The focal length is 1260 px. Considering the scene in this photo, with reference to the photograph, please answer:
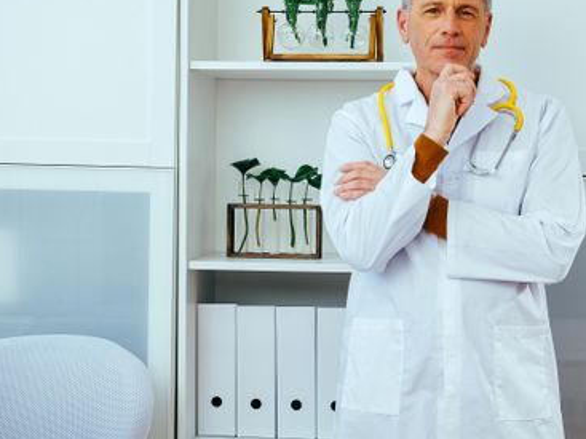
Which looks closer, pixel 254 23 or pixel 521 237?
pixel 521 237

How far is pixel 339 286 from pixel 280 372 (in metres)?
0.39

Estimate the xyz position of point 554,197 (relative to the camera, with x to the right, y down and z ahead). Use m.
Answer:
(0.54, -0.05, 2.57)

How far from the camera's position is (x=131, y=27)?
3104 mm

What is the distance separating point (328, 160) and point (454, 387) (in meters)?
0.55

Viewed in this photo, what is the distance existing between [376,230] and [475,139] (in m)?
0.34

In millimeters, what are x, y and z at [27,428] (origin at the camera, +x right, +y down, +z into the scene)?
(-533, 421, 2555)

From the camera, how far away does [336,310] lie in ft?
10.4

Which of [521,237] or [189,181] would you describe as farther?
[189,181]

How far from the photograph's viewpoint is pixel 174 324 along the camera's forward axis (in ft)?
10.3

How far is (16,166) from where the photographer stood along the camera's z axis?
3.17m

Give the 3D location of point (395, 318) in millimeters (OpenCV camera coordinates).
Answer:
(209, 203, 2565)

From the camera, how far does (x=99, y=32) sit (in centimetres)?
311

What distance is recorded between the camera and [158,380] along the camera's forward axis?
3.16 m

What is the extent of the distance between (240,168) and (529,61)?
32.5 inches

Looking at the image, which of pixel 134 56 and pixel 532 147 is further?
pixel 134 56

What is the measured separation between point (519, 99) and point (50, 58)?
3.88 ft

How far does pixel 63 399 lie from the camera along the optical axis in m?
2.59

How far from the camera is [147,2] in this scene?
3099 millimetres

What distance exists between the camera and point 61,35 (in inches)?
123

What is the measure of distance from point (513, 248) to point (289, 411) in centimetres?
97
